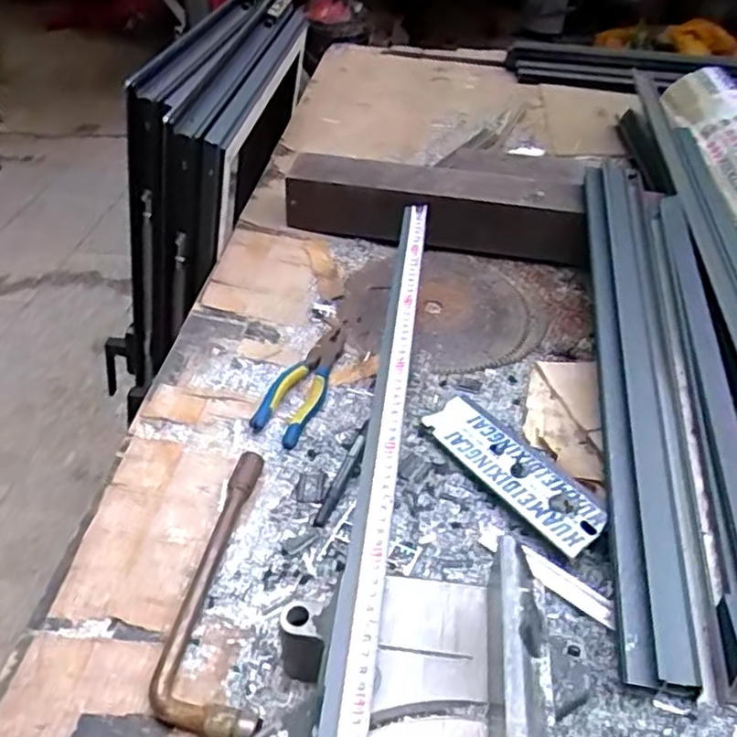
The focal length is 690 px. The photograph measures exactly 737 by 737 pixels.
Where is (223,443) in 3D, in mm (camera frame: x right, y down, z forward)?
(-145, 75, 691)

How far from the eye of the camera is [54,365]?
5.722 feet

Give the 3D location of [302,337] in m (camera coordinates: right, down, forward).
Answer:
(-0.080, -0.037, 0.829)

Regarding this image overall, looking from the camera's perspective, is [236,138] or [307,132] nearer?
[236,138]

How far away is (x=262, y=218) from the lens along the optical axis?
98.5 cm

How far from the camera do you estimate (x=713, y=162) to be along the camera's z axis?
0.988 meters

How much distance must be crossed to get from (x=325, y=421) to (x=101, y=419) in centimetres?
110.1

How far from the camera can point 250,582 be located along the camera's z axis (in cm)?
57.8

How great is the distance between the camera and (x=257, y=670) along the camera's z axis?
0.518m

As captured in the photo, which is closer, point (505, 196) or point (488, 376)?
point (488, 376)

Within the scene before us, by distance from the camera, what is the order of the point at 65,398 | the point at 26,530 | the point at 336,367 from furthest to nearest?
the point at 65,398 → the point at 26,530 → the point at 336,367

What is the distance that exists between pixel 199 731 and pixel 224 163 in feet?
2.024

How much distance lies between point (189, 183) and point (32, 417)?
1.081 m

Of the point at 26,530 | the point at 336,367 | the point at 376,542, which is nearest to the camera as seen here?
the point at 376,542

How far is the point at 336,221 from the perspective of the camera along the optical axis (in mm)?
969

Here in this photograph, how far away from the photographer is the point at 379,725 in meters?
0.422

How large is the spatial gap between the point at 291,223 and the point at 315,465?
1.418 ft

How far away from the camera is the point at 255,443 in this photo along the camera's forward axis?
698mm

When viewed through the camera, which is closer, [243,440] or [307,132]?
[243,440]

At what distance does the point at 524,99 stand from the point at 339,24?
1.389 metres

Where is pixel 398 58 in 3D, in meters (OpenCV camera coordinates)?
(0.061, -0.641, 1.431)

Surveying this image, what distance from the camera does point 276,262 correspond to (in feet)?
3.075

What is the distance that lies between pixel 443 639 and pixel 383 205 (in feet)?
2.064
